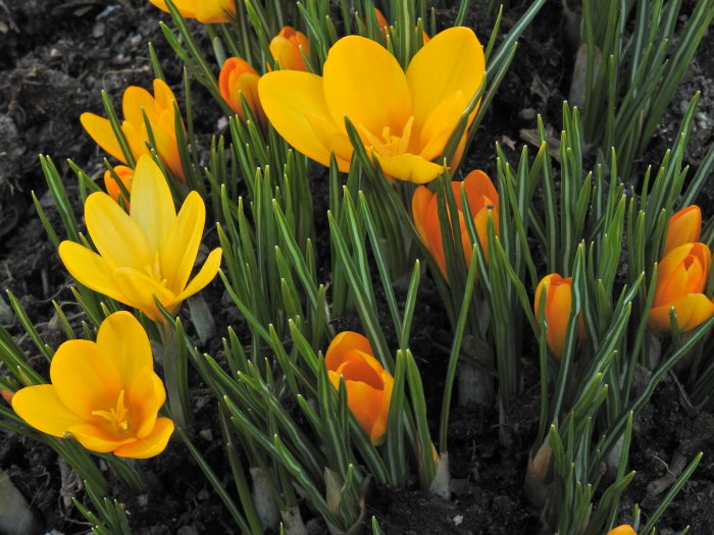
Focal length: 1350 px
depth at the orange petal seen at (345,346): 35.9 cm
